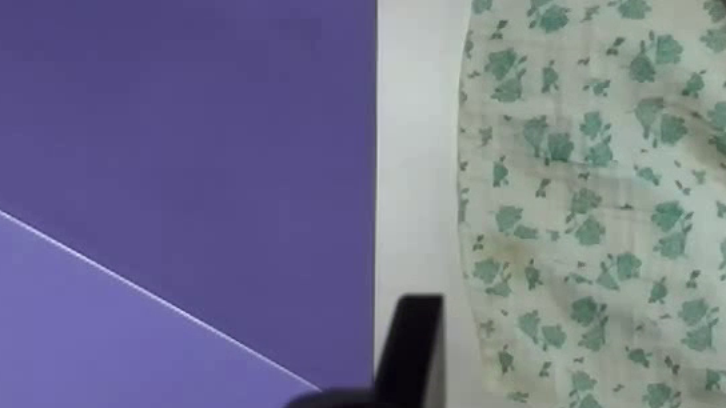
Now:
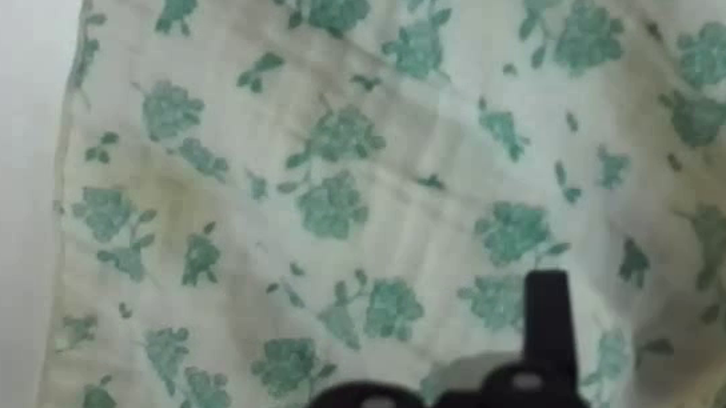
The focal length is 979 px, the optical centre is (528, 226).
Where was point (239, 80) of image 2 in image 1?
[536, 194]
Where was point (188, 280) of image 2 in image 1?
[531, 287]
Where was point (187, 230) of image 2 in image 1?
[523, 266]
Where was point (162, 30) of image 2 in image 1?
[496, 185]
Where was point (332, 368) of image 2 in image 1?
[605, 305]
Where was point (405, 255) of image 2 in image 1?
[626, 241]
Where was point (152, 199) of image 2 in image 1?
[505, 257]
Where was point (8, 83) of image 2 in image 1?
[429, 230]
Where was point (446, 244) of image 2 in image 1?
[641, 230]
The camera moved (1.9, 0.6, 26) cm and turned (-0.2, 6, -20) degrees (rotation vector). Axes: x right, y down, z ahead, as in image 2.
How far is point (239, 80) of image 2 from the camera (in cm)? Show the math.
In image 1: (536, 194)
Lens distortion: small
Without the rotation = (536, 194) rotated by (0.2, -6, 20) degrees = (446, 177)
Shift in x = 446 - 239 = 207 px
Pixels from centre = 446 - 528 = -82 px
Depth = (focal length · move right - pixels from centre · move ahead) / shift = (979 · 1.9 - (-82) · 26) / 207 = (1860.1 - (-2132)) / 207 = 3992.1 / 207 = 19.3 cm
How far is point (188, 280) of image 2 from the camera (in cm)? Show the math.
In image 1: (531, 287)
Lens distortion: small
Without the rotation = (531, 287) rotated by (0.2, -6, 20) degrees = (410, 264)
Shift in x = 410 - 188 = 222 px
Pixels from centre = 410 - 528 = -118 px
Depth = (focal length · move right - pixels from centre · move ahead) / shift = (979 · 1.9 - (-118) · 26) / 222 = (1860.1 - (-3068)) / 222 = 4928.1 / 222 = 22.2 cm
